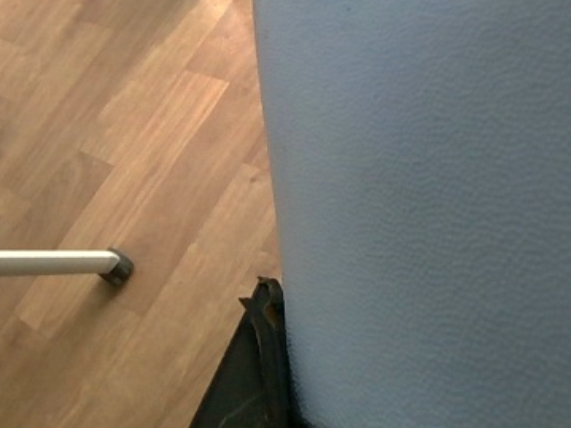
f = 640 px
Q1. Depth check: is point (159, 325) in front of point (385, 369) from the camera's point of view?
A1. no

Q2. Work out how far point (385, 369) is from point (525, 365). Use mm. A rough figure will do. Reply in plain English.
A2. 14 millimeters

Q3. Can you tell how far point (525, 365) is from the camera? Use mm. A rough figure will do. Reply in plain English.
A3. 64 millimeters or so.

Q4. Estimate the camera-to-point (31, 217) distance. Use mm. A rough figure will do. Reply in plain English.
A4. 1025 millimeters, roughly.

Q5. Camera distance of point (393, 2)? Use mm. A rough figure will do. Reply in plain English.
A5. 65 millimeters, roughly.

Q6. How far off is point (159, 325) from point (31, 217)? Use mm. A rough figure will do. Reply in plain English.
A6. My estimate is 333 millimeters.

